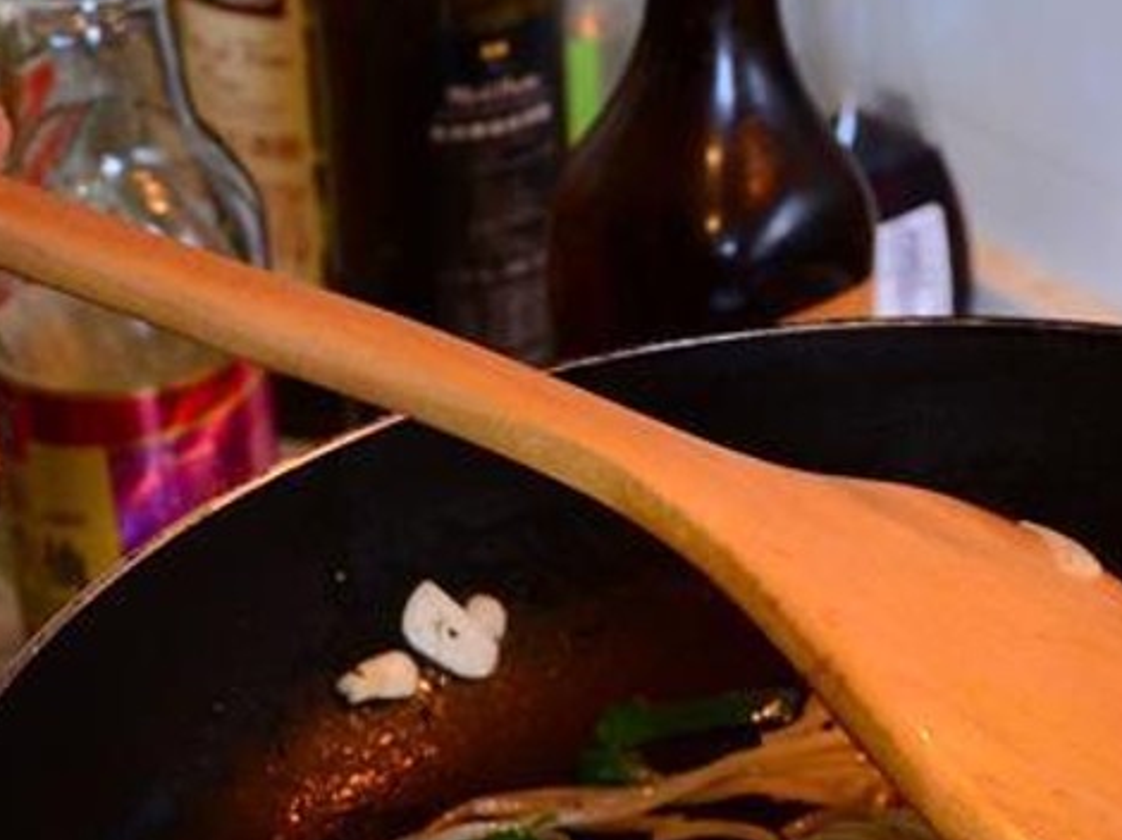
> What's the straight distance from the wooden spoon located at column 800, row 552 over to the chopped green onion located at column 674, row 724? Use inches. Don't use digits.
Three inches.
